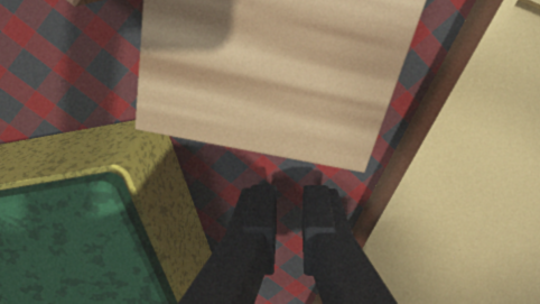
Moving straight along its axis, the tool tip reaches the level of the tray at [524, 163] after 0.011 m.
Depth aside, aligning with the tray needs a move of 0.084 m to the right and 0.010 m up.
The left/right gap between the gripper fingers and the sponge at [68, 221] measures 0.054 m to the left.
